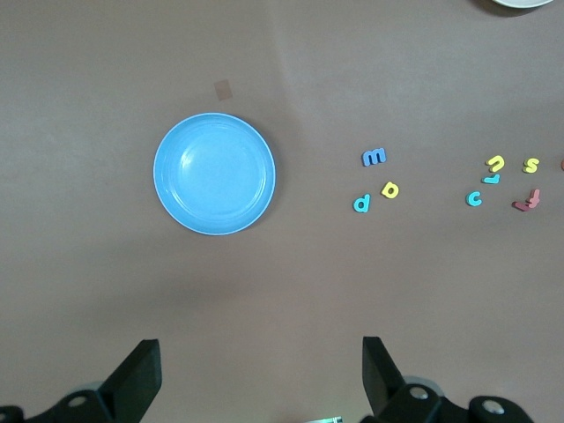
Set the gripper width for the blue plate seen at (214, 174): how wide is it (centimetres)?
19.8
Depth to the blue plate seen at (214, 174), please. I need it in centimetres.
56.8
